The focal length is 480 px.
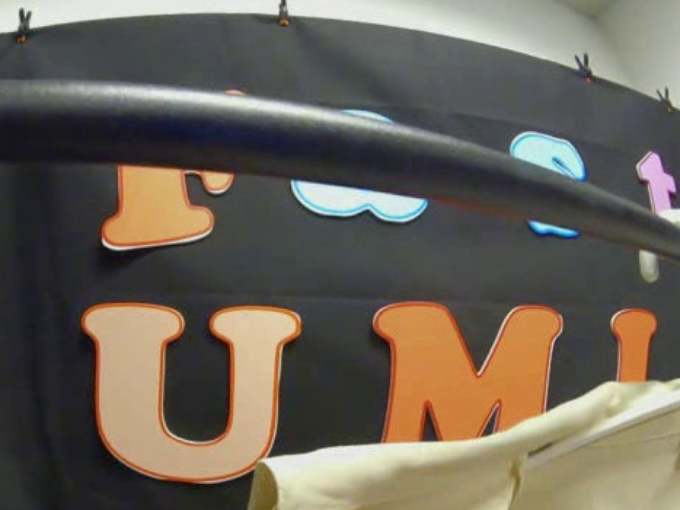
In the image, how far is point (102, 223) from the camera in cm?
66.6

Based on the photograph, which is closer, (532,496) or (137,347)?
(532,496)

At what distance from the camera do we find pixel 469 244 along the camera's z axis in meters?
0.77

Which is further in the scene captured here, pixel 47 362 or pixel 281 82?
pixel 281 82

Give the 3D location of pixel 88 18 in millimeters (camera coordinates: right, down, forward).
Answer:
(-568, -718, 921)

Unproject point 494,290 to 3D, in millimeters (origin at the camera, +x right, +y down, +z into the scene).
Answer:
(261, 59, 750)

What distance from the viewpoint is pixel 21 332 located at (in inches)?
23.22

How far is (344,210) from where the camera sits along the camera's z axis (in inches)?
29.44

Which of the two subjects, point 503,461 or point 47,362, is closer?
point 503,461

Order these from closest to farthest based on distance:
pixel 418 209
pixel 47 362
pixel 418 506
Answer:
pixel 418 506 → pixel 47 362 → pixel 418 209

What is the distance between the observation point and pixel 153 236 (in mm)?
672

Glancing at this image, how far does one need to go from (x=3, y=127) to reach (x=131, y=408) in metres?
0.64

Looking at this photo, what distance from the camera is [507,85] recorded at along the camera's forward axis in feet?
3.05

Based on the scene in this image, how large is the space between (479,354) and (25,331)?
0.73 meters

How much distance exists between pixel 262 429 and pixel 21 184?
61.8cm

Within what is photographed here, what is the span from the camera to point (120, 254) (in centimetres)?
65.8

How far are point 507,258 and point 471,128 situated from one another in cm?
30.2

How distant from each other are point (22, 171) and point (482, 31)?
111.2 cm

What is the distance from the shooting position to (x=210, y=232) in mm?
690

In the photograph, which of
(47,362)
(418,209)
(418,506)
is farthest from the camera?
(418,209)

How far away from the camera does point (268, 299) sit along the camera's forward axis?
67.1cm

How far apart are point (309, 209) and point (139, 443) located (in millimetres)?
483

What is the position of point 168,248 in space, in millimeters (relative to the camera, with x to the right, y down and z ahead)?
(-258, -14, 671)
